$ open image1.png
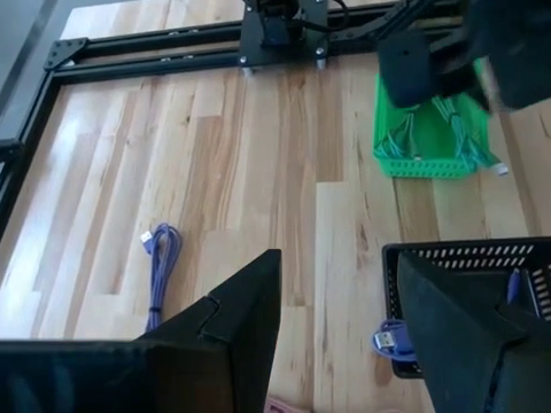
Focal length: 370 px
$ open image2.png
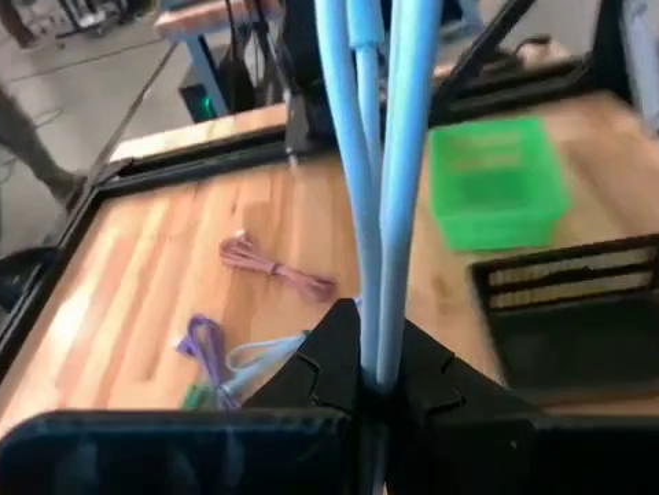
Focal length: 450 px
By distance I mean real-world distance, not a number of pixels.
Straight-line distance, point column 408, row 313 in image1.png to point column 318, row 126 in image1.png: sixteen inches.
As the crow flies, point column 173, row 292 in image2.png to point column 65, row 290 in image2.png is seven inches.
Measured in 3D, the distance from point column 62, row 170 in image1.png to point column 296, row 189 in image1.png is thirteen inches.
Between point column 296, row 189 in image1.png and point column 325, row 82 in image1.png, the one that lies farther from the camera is point column 325, row 82 in image1.png.
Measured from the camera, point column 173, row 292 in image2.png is twenty inches away.
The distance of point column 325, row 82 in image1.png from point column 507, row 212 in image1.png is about twelve inches.
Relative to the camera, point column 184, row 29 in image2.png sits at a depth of sixty inches.
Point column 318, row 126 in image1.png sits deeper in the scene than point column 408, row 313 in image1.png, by sixteen inches.
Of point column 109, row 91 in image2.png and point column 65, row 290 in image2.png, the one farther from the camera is point column 109, row 91 in image2.png.
